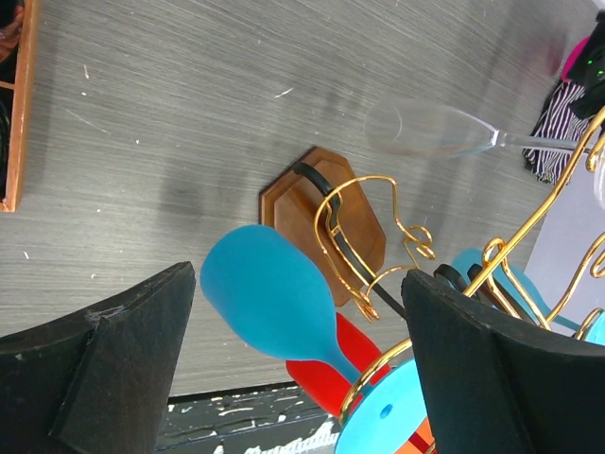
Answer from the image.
**Question:** How far does pixel (60, 292) lie from the point of view of this shot? Use a full sentence.
**Answer:** The camera sees pixel (60, 292) at a depth of 34cm.

**Question:** the camera and pixel (419, 238) more than 100cm apart? (yes/no)
**Answer:** no

**Question:** How far is pixel (466, 303) away from pixel (60, 292)? Use a full sentence.
**Answer:** Pixel (60, 292) lies at a distance from pixel (466, 303) of about 37cm.

**Question:** Now determine: pixel (407, 340) or pixel (266, 368), which is farther from the camera? Use a full sentence.
**Answer:** Between pixel (407, 340) and pixel (266, 368), the more distant from the lens is pixel (266, 368).

**Question:** Which one is farther, camera-wise: pixel (212, 318) or pixel (466, 303)? Use a full sentence.
**Answer:** When pixel (212, 318) and pixel (466, 303) are compared by camera distance, the farther is pixel (212, 318).

**Question:** Pixel (250, 145) — depth? Use a full sentence.
**Answer:** Pixel (250, 145) sits 40cm from the camera.

**Question:** How much distance lies between pixel (250, 145) and pixel (212, 318), point to point? Use a full sentence.
**Answer:** A string stretched from pixel (250, 145) to pixel (212, 318) would measure 21cm.

